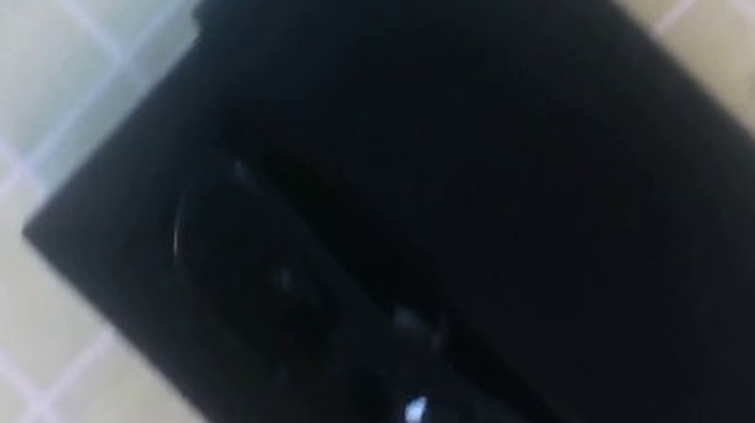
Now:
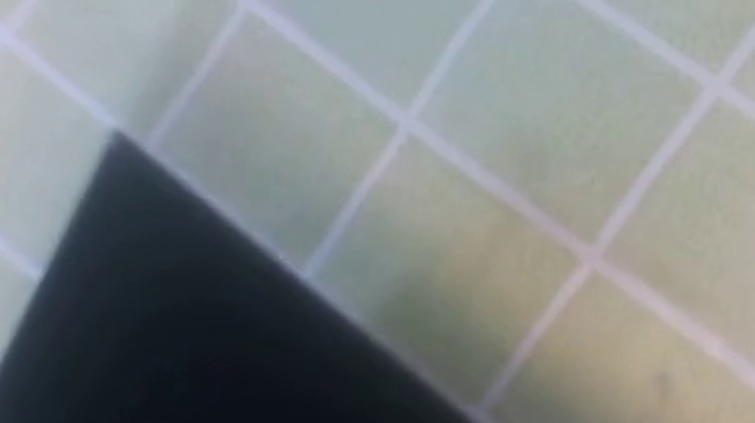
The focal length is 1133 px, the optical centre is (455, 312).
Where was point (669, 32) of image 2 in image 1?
out of view
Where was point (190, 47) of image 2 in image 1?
out of view
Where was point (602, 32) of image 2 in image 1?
out of view
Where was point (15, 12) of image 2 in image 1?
out of view
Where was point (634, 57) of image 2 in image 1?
out of view
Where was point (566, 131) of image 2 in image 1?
out of view
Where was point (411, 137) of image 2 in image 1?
out of view
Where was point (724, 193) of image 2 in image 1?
out of view
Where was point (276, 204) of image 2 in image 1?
out of view
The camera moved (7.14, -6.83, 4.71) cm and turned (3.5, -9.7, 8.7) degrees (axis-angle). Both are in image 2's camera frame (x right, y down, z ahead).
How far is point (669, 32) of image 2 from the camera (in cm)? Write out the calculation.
Same point in image 1: out of view, so can't triangulate
Depth by eye ≈ 22.2 cm
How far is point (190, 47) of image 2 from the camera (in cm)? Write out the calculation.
Same point in image 1: out of view, so can't triangulate
Depth by eye ≈ 25.6 cm
